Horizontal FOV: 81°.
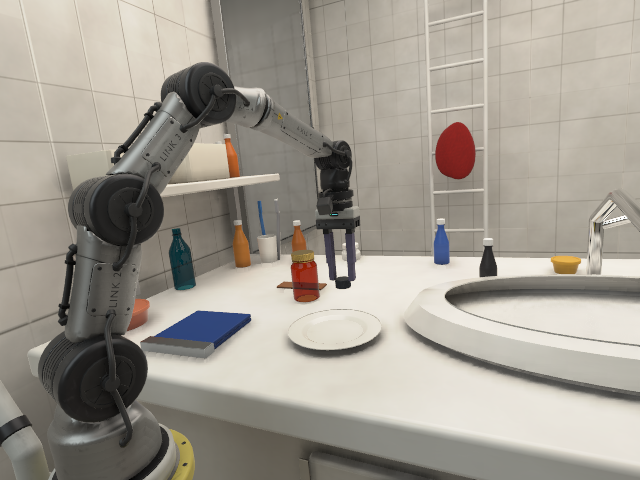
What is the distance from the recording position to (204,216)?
5.092ft

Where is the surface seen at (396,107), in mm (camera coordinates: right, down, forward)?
(492, -852, 2411)

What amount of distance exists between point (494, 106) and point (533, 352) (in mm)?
1998

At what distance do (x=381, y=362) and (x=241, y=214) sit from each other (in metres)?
1.210

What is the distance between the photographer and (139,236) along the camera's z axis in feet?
1.376

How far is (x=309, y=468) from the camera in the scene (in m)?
0.664

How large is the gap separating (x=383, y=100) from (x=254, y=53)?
3.163 ft

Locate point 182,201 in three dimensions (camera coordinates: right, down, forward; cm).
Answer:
(-52.8, -14.8, 143.9)

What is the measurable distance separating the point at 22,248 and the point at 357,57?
216.6 cm

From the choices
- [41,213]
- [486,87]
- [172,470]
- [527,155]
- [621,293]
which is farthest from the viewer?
[527,155]

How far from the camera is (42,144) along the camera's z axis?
3.225 ft

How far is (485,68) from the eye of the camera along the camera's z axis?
2.025 metres

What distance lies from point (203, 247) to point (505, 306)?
45.09 inches

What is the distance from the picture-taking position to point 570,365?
1.818 feet

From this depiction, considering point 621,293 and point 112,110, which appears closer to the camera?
point 621,293

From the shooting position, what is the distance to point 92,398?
1.273ft

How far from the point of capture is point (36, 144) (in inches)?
38.18

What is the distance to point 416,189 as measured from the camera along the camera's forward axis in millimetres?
2470

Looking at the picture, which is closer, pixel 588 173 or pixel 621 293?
pixel 621 293

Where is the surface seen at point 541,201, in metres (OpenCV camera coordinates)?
(1.303, -0.226, 2.205)

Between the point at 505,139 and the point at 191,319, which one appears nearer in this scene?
the point at 191,319

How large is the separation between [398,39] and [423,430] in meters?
2.379

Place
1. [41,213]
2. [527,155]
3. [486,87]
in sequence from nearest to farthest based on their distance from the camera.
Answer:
[41,213], [486,87], [527,155]
